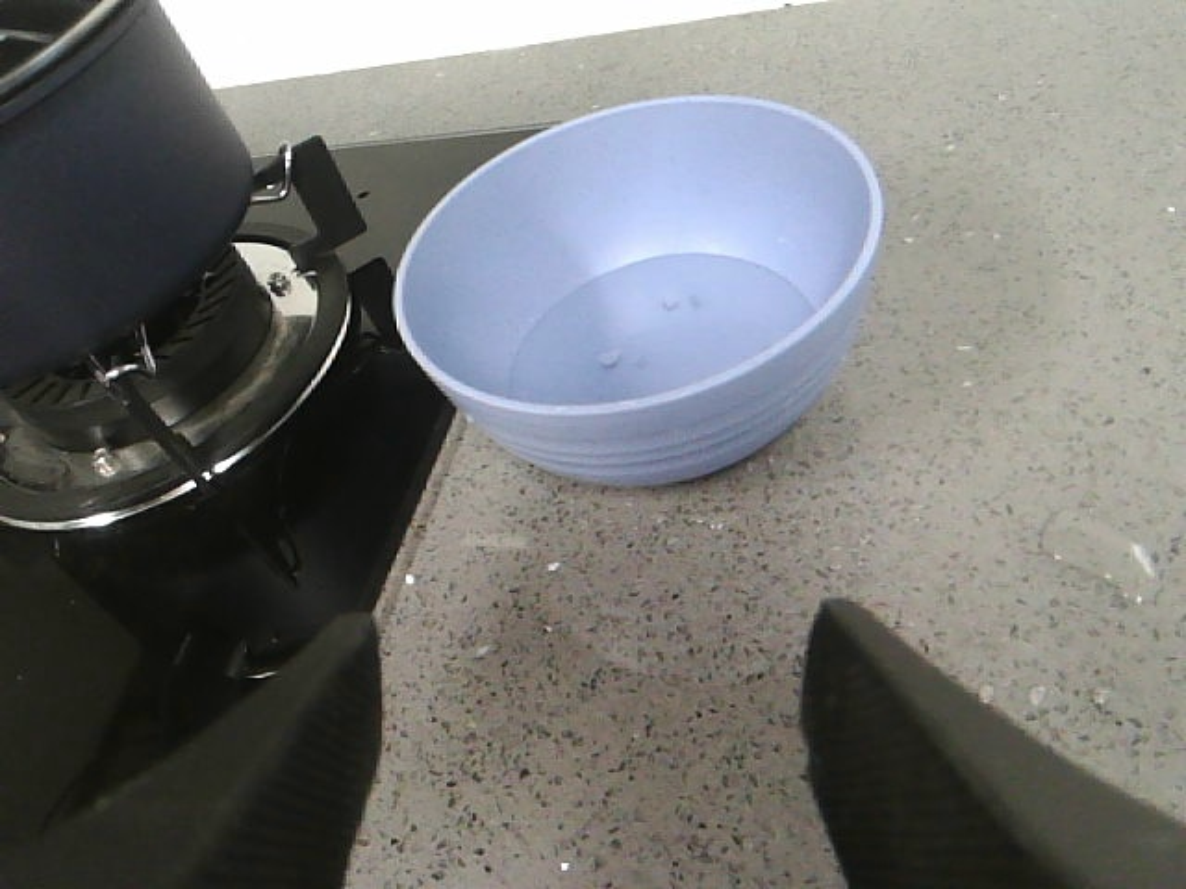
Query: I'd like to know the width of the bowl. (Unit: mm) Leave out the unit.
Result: 141
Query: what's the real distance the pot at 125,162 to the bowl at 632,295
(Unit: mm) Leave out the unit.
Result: 177
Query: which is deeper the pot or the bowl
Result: bowl
